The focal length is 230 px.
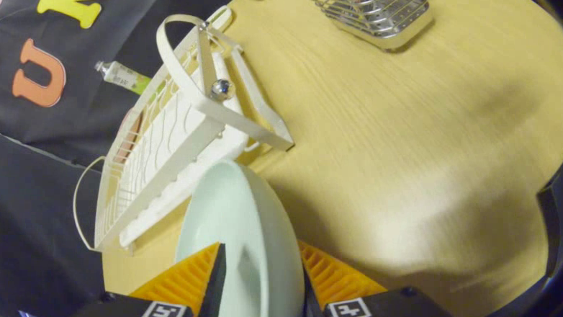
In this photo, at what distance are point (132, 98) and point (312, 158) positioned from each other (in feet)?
2.86

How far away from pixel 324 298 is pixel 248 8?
0.58 m

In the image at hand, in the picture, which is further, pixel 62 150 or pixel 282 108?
pixel 62 150

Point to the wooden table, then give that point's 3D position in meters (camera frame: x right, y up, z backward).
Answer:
(422, 127), at (0.092, 0.022, -0.128)

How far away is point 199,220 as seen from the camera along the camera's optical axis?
0.688 ft

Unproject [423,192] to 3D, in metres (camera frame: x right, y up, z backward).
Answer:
(0.083, -0.023, -0.115)

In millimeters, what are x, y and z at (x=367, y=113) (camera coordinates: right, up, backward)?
(65, 38, -162)

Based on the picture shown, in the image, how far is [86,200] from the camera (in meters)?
0.75

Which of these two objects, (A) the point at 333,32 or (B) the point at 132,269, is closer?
(A) the point at 333,32

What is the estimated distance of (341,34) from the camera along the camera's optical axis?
0.687 feet

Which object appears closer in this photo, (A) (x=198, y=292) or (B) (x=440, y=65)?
(A) (x=198, y=292)

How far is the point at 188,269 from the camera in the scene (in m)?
0.10

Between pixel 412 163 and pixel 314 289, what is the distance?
0.320 feet

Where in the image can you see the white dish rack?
(182, 134)

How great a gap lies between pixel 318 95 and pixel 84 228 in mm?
1107

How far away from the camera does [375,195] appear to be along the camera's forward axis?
134 millimetres

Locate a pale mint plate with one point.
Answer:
[241, 228]

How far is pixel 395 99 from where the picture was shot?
5.89 inches

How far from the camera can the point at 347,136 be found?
0.16m

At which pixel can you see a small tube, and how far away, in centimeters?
(122, 76), 43.6 centimeters

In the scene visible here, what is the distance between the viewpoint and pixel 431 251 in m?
0.10
